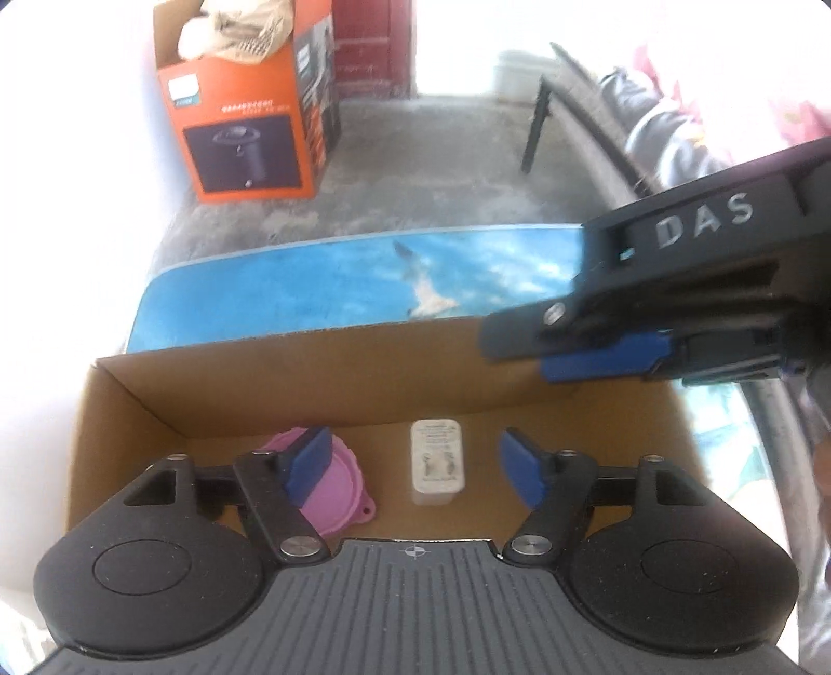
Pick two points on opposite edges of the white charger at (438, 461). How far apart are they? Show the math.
Real size: about 3.1 cm
Edges: (411, 462), (464, 461)
Size in the image = sqrt((464 - 411)^2 + (462 - 461)^2) = 53 px
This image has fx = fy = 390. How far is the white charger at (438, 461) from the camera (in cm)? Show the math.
Distance from the camera = focal length * real size / size in the image = 390 * 3.1 / 53 = 22.8 cm
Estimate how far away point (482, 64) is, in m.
1.391
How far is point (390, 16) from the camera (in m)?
1.186
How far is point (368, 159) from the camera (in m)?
1.238
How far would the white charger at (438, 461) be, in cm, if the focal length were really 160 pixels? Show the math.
Distance from the camera = focal length * real size / size in the image = 160 * 3.1 / 53 = 9.4 cm
